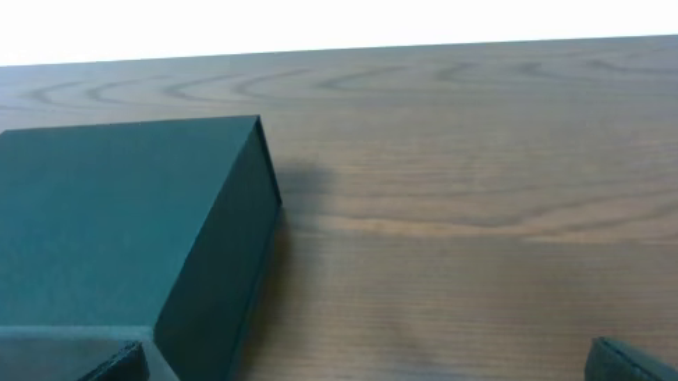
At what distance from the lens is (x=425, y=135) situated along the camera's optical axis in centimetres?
42.3

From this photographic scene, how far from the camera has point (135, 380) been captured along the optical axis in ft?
0.310

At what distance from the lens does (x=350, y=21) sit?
1.914 ft

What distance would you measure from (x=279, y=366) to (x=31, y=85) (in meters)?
0.594

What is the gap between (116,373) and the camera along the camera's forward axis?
3.46 inches

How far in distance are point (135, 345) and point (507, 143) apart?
1.196ft

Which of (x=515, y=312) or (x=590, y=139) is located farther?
(x=590, y=139)

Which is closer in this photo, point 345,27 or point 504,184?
point 504,184

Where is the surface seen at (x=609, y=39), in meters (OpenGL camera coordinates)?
(0.320, 0.179, -0.525)

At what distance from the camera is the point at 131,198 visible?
254mm

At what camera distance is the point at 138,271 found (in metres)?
0.206

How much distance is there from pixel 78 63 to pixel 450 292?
65.6 centimetres

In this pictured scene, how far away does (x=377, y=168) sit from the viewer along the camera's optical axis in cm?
39.2

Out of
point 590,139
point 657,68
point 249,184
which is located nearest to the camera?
point 249,184

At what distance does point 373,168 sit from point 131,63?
17.41 inches

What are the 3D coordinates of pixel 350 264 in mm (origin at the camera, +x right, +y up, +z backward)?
(8, -52, -313)

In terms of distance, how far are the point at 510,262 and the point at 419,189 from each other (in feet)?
0.319

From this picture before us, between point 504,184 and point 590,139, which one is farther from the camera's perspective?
point 590,139

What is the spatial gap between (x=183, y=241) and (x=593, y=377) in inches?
7.23

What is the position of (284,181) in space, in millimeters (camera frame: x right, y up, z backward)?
(-47, 7, -397)

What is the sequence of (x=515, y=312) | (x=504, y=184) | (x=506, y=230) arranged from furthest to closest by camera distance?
(x=504, y=184) → (x=506, y=230) → (x=515, y=312)

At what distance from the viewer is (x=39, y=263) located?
22.0 cm

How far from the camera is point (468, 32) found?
1.845ft
